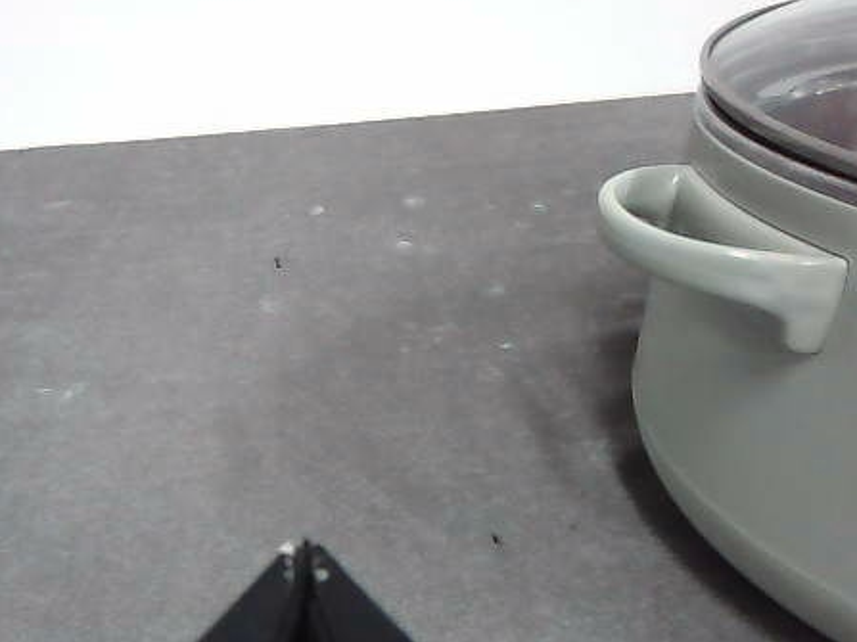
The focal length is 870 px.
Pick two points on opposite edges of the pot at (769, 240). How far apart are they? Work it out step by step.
Actual size ≈ 17.6 cm
Opposite edges: (750, 16), (750, 577)
Size in the image = 577 - 16 = 561 px
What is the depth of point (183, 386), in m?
0.399
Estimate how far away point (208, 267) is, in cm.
50.5
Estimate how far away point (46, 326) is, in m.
0.455
